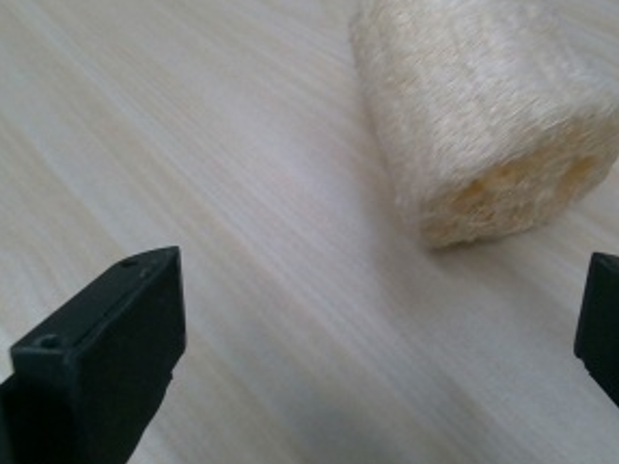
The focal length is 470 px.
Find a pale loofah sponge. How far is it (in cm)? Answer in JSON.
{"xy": [501, 115], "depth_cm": 10.6}
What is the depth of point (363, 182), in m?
0.165
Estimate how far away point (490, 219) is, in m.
0.135
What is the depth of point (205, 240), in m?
0.153
